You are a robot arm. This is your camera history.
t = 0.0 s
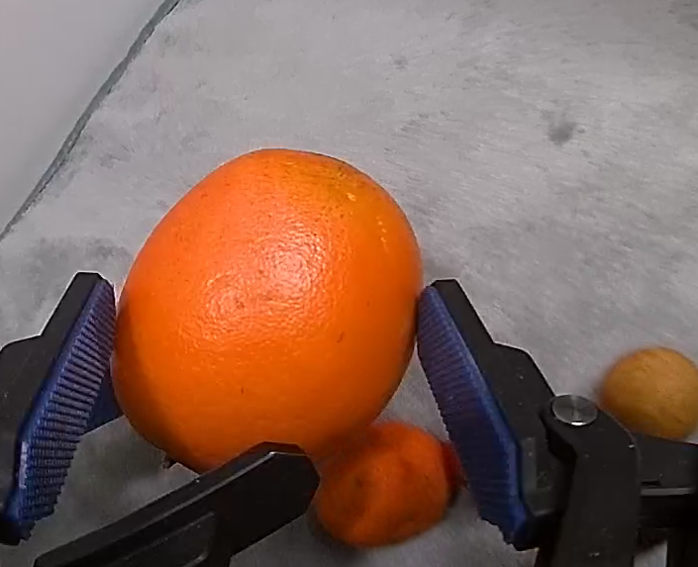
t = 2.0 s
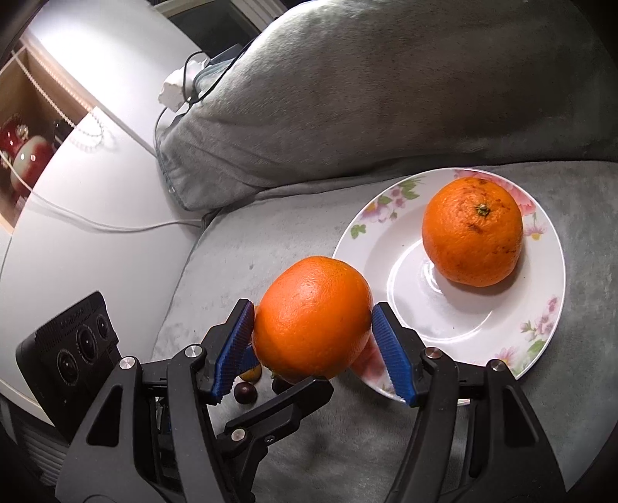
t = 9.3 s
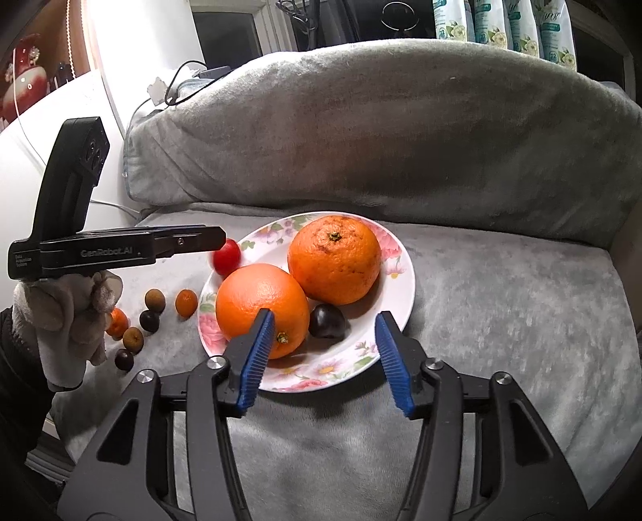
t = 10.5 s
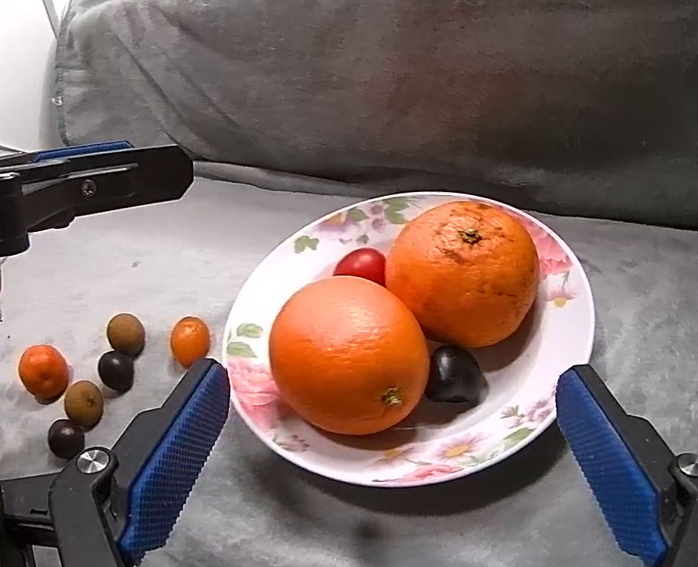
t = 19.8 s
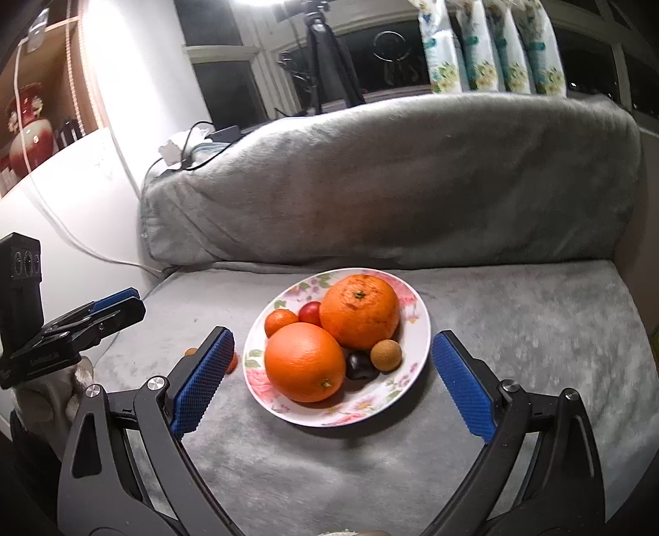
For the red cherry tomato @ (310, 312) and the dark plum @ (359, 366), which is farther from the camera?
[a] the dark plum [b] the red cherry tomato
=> b
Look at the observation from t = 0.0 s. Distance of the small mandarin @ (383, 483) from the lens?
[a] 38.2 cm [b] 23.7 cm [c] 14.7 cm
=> c
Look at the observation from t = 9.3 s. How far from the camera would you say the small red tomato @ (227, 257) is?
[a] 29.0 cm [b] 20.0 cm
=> b
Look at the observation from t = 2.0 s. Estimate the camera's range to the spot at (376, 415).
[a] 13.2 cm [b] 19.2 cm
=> a
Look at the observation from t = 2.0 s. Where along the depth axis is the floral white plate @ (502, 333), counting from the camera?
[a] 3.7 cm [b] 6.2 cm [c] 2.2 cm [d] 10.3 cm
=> d
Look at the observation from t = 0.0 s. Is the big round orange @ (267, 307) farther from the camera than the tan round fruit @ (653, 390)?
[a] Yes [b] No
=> b
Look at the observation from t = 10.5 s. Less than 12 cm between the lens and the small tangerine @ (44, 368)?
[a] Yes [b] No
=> b
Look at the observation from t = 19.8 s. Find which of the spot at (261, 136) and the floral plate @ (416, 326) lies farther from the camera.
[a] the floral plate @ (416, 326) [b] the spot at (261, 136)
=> b
